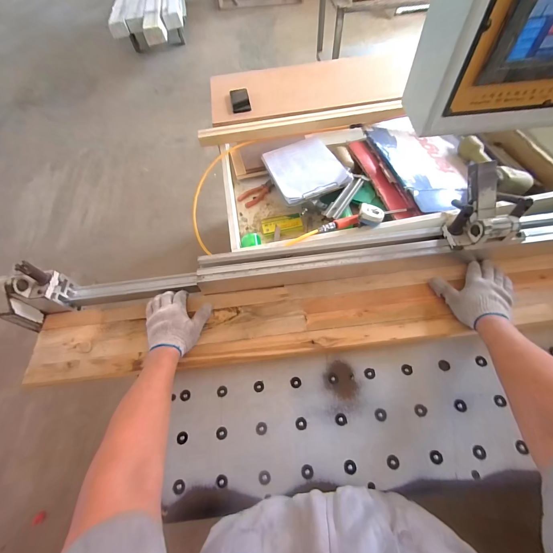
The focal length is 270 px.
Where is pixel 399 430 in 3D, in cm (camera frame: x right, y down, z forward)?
(22.7, 28.5, 50.0)

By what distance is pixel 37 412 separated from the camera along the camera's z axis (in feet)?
4.829

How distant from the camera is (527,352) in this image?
396 millimetres

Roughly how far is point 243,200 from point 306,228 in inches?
9.95

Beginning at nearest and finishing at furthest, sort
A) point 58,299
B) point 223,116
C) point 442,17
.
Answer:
point 442,17, point 58,299, point 223,116

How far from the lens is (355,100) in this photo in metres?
1.094

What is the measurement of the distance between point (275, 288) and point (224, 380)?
225 millimetres

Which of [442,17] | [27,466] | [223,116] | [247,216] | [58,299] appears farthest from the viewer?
[27,466]

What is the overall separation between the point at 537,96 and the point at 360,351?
53.4cm

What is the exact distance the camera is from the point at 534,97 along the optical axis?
1.468 feet

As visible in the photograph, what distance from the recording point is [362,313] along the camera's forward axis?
1.908 feet

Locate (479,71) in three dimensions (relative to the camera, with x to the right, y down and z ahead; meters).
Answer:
(0.311, -0.314, 0.412)

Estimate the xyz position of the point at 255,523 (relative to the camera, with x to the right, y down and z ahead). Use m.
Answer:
(-0.026, 0.315, 0.345)

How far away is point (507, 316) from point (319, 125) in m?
0.849

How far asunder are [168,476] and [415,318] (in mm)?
561

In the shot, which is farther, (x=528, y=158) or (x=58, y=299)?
(x=528, y=158)

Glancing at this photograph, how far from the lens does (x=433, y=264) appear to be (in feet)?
2.027

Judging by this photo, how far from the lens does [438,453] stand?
47.3 cm

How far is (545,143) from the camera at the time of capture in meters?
0.961

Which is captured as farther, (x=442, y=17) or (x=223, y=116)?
(x=223, y=116)

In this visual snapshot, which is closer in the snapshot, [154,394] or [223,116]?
[154,394]

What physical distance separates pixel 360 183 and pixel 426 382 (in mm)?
572

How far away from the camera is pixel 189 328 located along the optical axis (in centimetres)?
54.1
